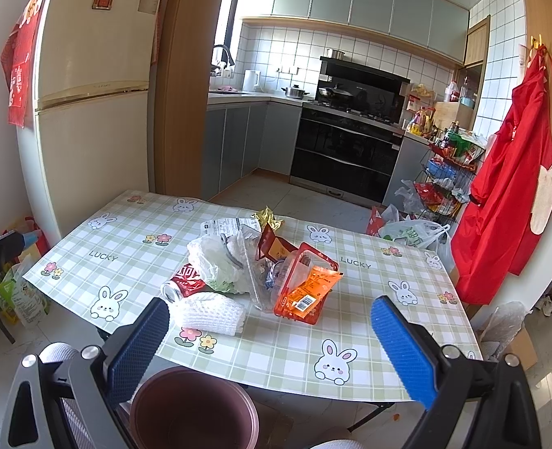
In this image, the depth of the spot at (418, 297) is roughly 60.5 cm.
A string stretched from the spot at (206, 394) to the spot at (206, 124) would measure 133.5 cm.
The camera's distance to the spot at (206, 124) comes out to 135.0 cm.
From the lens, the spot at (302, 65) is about 231.9 cm away.
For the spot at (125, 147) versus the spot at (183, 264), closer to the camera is the spot at (183, 264).
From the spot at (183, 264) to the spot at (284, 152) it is 189.6 cm.
